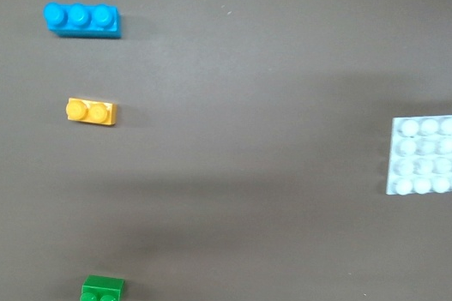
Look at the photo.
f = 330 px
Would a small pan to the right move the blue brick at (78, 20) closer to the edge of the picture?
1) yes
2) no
1
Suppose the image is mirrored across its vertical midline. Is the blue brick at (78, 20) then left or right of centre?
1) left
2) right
2
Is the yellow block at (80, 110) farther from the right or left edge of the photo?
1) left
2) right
2
